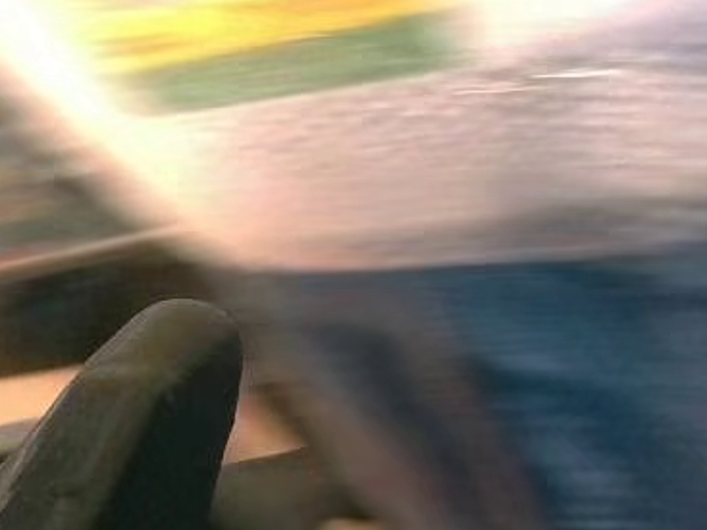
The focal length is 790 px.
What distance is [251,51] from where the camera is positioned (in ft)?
0.578

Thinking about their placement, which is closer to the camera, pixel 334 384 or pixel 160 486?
pixel 160 486

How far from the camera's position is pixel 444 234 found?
8.67 inches

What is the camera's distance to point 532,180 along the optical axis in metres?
0.192

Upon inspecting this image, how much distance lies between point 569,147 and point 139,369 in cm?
13.0

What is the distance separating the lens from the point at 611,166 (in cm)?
18.3

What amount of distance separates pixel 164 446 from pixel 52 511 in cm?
1.3

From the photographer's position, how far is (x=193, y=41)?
6.98 inches

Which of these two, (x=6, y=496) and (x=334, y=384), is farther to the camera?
(x=334, y=384)

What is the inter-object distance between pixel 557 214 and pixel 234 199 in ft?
0.300

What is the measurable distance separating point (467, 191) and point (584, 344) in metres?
0.085

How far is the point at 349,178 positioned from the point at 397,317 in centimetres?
7.4

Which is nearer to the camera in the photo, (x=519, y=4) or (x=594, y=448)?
(x=519, y=4)

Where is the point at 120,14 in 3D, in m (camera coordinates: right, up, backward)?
(-0.050, 0.054, -0.176)

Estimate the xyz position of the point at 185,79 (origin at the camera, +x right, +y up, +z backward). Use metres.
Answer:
(-0.039, 0.044, -0.190)

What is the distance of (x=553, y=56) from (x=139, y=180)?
0.127 meters

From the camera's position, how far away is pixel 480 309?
0.253 meters

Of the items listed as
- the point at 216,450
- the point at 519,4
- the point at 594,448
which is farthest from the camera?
the point at 594,448

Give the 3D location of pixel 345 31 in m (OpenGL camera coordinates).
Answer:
(-0.002, 0.049, -0.165)

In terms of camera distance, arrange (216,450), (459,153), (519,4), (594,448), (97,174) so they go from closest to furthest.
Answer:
(216,450) < (519,4) < (459,153) < (97,174) < (594,448)

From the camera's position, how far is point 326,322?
28.2cm

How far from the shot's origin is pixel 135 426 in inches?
2.80

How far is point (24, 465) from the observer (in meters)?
0.068
